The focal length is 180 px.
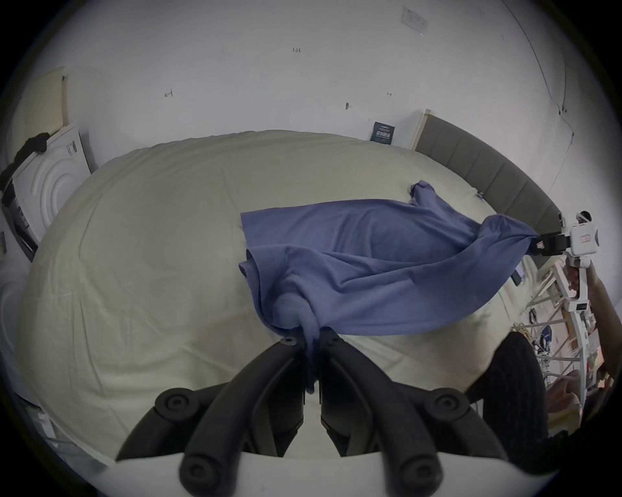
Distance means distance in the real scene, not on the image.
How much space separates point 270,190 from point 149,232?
0.28 m

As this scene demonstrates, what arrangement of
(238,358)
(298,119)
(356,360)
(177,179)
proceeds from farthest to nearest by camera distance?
(298,119), (177,179), (238,358), (356,360)

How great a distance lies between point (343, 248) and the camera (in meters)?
0.30

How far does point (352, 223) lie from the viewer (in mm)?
343

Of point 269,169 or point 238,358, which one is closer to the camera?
point 238,358

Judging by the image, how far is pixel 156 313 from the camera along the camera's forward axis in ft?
0.61

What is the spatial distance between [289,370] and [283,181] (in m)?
0.44

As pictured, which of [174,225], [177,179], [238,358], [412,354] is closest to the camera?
[238,358]

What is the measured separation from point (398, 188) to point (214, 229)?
1.755 ft

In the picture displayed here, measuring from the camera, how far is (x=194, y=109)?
628 mm

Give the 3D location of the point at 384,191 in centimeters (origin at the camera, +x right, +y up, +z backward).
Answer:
(21.2, 17.0, -49.4)

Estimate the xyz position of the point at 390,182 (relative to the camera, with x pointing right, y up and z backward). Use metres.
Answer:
(0.261, 0.219, -0.546)

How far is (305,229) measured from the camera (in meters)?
0.32

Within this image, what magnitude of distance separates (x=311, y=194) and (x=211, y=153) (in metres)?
0.42

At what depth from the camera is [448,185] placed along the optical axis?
2.186 ft

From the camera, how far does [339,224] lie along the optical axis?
1.110ft

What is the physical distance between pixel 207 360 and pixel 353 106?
4.108 feet

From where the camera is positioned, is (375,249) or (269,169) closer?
(375,249)

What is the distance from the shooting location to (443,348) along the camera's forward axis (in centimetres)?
21.6

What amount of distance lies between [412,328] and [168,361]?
316 millimetres

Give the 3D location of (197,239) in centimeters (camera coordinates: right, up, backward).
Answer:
(-19.8, 1.7, -28.2)

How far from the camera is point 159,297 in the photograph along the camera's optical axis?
20.2 centimetres

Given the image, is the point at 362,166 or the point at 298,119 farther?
the point at 298,119
